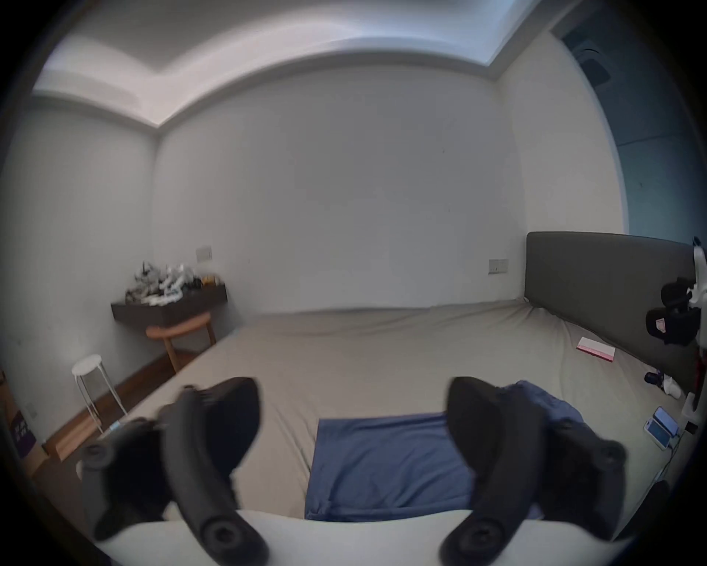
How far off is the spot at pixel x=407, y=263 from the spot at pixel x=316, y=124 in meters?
1.12 metres
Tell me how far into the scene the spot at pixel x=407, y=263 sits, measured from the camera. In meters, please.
1.29 metres
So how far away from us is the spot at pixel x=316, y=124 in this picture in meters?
1.13 metres
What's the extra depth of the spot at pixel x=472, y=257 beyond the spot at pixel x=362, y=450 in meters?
0.87 metres
